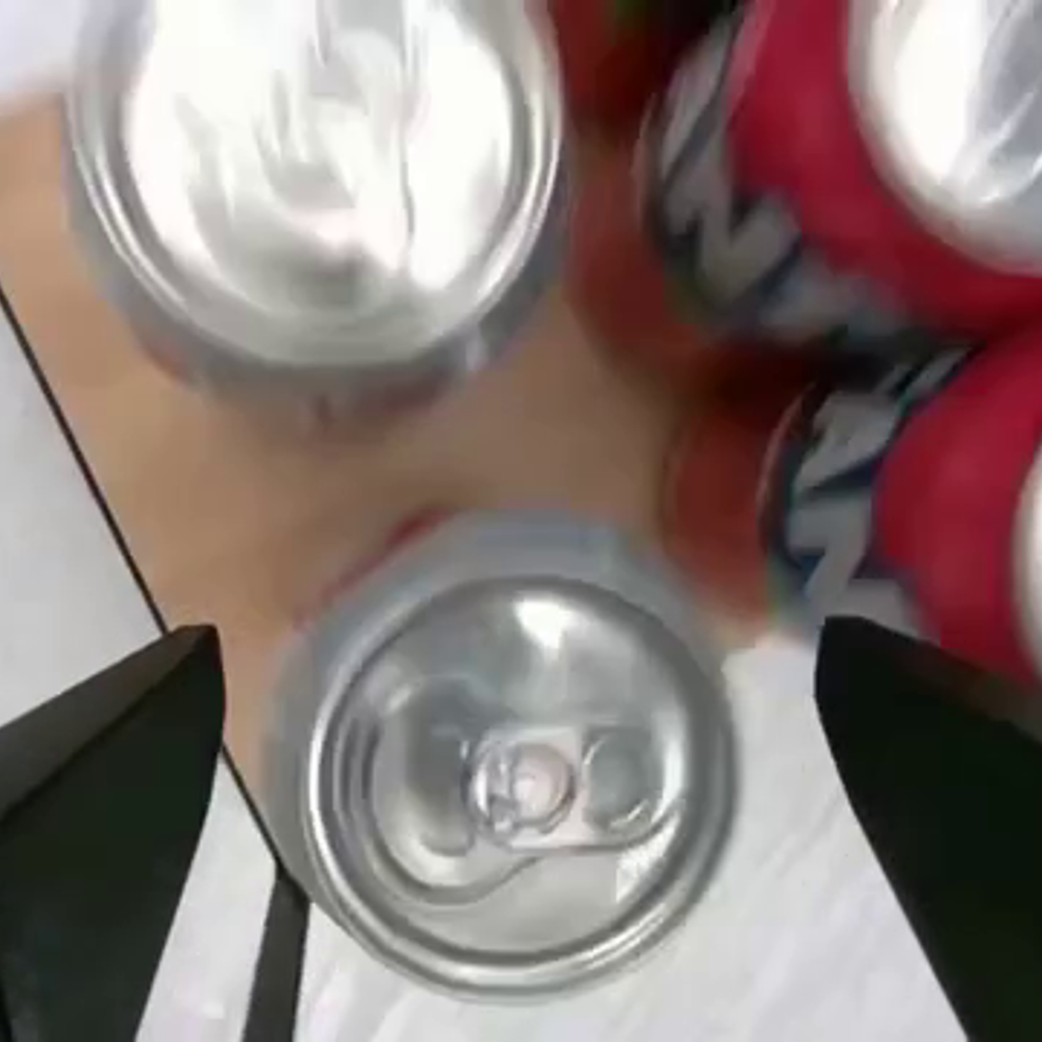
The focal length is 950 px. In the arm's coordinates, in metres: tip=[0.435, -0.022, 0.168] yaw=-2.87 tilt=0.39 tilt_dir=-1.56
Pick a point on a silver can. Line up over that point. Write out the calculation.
Silver can: at (516, 759)
Going straight down, the gripper lands at: (514, 683)
Gap right in the picture ≈ -0.003 m
Gap up in the picture ≈ -0.006 m
Picture right, in the arm's axes = (cos(yaw), sin(yaw)) = (cos(-2.87), sin(-2.87)) = (-0.963, -0.268)
Picture up, in the arm's axes = (-sin(yaw), cos(yaw)) = (0.268, -0.963)
Move = gap right × picture right + gap up × picture up = -0.003 × (-0.963, -0.268) + (-0.006) × (0.268, -0.963) = (0.001, 0.007) m
New position = tip + move = (0.435, -0.022) + (0.001, 0.007) = (0.436, -0.015) m
Length of the move = √(0.001² + 0.007²) = 0.007 m
Lined up to begin with (within 0.02 m)? 0.007 < 0.02, so yes
